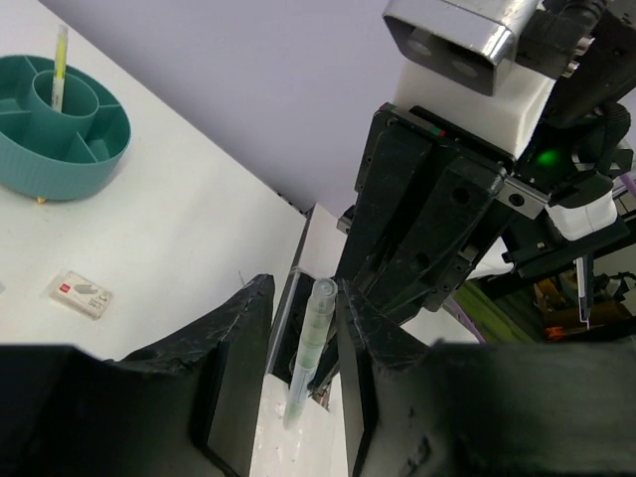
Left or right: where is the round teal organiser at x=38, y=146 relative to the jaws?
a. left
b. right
a.
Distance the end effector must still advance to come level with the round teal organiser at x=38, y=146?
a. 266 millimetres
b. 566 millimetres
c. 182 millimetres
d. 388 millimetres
a.
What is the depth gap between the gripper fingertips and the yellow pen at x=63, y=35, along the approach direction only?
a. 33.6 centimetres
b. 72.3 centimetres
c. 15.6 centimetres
a.
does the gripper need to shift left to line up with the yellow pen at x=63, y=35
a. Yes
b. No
a.
